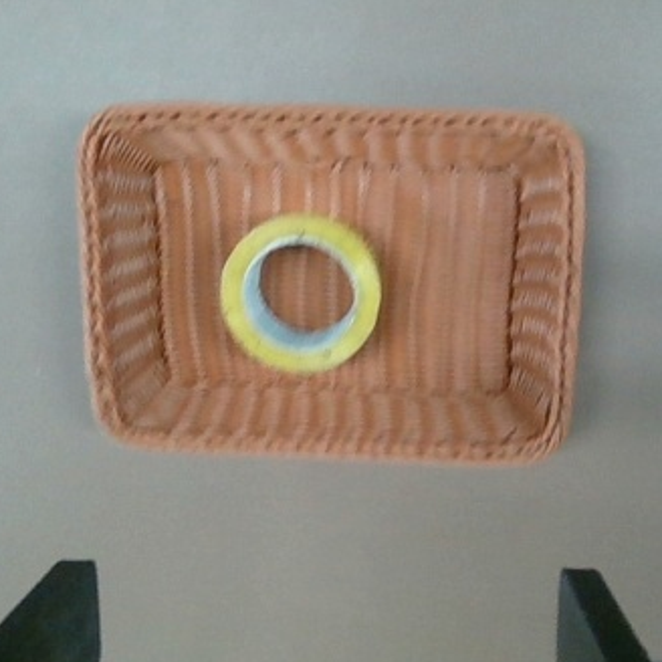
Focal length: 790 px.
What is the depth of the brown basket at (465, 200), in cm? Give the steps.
Real size ≈ 34.4 cm
Edge pixels: (86, 274), (578, 290)
Size in the image = √((578 - 86)² + (290 - 274)²) = 492 px
Depth = focal length · real size / size in the image = 790 · 34.4 / 492 = 55.2 cm
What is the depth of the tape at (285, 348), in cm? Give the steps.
Real size ≈ 11.5 cm
Edge pixels: (221, 293), (380, 293)
Size in the image = 380 - 221 = 159 px
Depth = focal length · real size / size in the image = 790 · 11.5 / 159 = 57.1 cm
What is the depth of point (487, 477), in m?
0.628
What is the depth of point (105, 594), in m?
0.661
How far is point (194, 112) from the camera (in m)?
0.531
